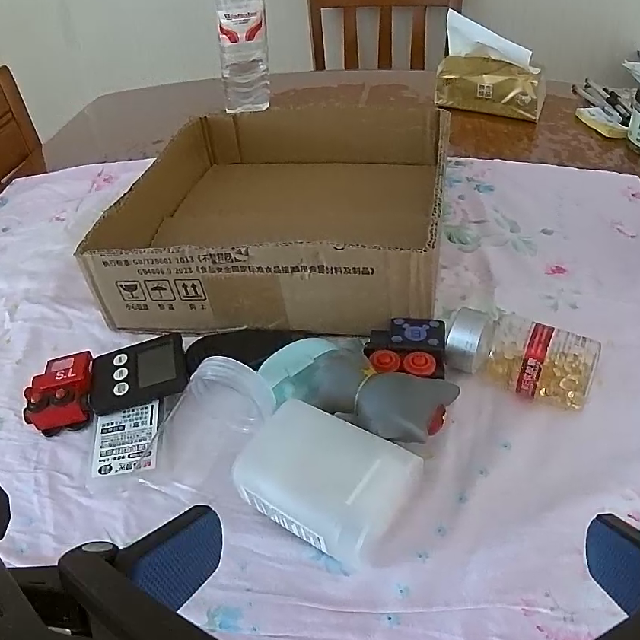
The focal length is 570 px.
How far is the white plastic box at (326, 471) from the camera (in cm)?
29.9
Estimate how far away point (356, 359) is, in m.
0.322
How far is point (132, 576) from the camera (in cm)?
9.2
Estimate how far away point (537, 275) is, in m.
0.441
